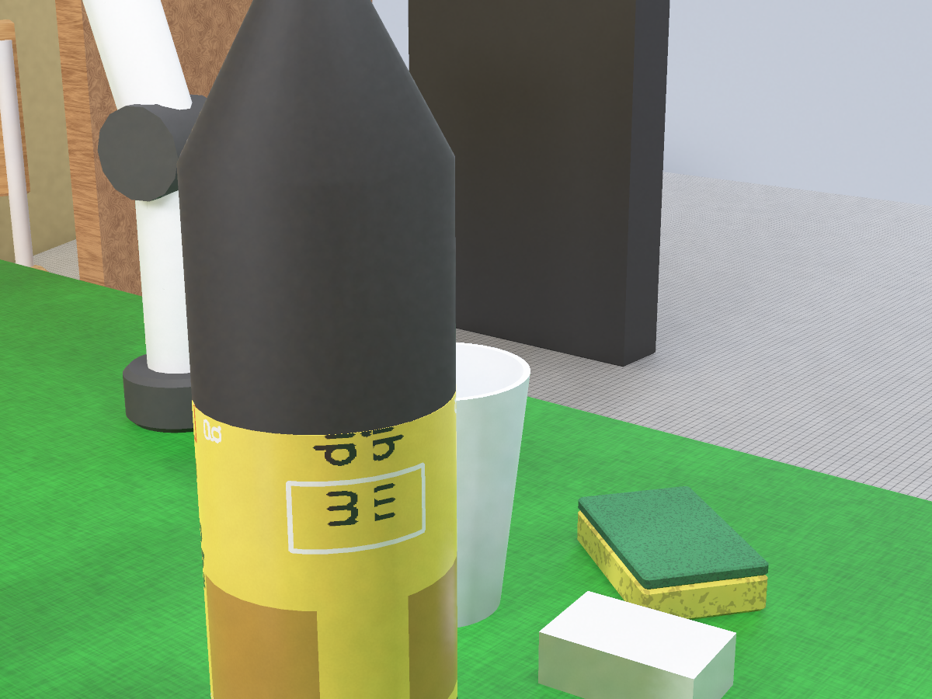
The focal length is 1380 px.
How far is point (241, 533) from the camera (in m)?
0.438
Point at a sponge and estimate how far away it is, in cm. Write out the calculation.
Pixel: (672, 553)
Opposite edges: (595, 562), (750, 546)
Span in the image = √((750 − 595)² + (562 − 546)²) = 156 px
Real span ≈ 7.6 cm
Distance = focal length × real span / span in the image = 1380 × 7.6 / 156 = 67.2 cm
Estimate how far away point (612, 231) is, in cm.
313.8
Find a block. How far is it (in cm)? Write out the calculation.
Pixel: (634, 653)
Opposite edges: (539, 631), (731, 685)
Span in the image = √((731 − 539)² + (685 − 631)²) = 199 px
Real span ≈ 8.2 cm
Distance = focal length × real span / span in the image = 1380 × 8.2 / 199 = 56.9 cm
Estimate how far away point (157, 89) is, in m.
0.812
